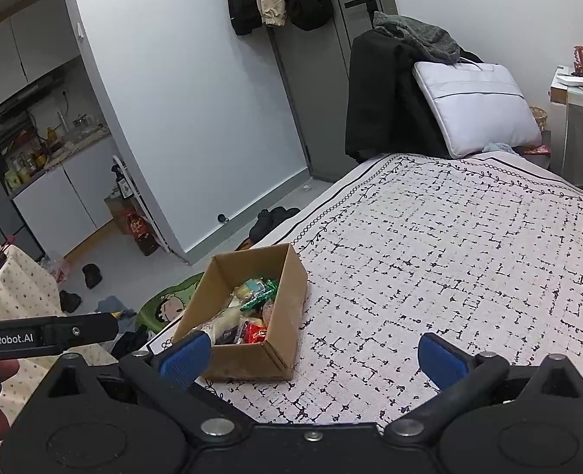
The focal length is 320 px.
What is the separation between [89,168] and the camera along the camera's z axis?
214.2cm

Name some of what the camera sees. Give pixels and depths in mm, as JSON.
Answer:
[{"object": "snacks", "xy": [251, 313], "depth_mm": 507}]

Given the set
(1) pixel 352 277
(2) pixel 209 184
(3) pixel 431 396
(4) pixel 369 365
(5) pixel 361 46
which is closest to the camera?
(3) pixel 431 396

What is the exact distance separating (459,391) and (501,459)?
0.089ft

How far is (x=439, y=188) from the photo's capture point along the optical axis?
2.181 feet

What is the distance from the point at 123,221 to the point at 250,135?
1.05 m

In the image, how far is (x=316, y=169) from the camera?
195.8 cm

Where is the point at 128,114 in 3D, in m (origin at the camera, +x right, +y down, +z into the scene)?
(-0.724, -0.546, 1.226)

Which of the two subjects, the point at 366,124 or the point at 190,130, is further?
the point at 190,130

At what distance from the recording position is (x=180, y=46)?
1.27 metres

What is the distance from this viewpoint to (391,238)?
0.59 metres

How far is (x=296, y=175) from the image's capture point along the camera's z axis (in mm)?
1939

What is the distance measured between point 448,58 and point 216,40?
3.746 ft

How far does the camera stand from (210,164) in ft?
5.15

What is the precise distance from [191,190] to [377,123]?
1030mm

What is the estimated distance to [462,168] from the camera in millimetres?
686

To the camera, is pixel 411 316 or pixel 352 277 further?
pixel 352 277

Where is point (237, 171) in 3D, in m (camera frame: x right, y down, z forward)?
(-0.287, -0.347, 1.682)
